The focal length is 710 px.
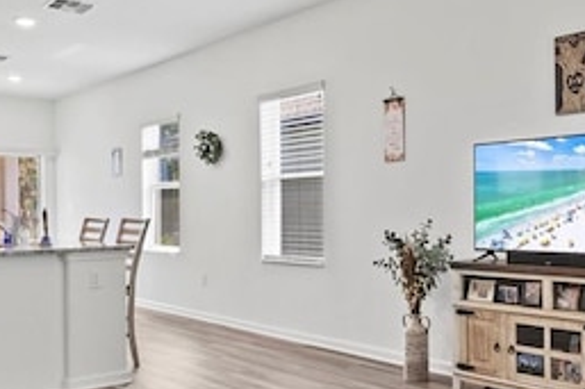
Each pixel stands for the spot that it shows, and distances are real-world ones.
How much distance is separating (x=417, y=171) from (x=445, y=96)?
56 centimetres

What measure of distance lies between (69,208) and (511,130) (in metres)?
7.43

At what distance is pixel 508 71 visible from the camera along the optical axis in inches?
175

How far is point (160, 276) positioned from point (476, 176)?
15.7 ft

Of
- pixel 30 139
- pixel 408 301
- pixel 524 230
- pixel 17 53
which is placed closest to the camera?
pixel 524 230

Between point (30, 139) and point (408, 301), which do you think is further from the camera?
point (30, 139)

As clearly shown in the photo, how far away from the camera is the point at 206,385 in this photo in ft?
15.3

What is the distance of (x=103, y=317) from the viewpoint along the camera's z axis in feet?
15.4

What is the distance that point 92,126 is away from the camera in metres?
9.69

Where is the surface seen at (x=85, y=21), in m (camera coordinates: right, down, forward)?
(-1.83, -1.54, 6.53)

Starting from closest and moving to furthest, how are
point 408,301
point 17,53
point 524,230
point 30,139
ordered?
point 524,230
point 408,301
point 17,53
point 30,139

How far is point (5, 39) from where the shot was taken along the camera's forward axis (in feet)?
23.6

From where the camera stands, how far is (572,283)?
144 inches

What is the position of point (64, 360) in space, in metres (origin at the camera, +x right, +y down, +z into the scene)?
(-1.44, 1.06, 4.59)

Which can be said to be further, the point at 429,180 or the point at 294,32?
the point at 294,32

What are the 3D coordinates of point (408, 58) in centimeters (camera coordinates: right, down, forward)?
(85, -98, 513)

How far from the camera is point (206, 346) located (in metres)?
5.93

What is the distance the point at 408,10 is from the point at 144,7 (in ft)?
7.44

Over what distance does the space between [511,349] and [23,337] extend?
2936 millimetres

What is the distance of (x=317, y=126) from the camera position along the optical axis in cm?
599

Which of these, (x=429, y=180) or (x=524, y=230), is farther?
(x=429, y=180)

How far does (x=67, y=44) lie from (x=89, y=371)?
3925 mm

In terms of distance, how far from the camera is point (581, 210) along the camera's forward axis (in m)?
3.74
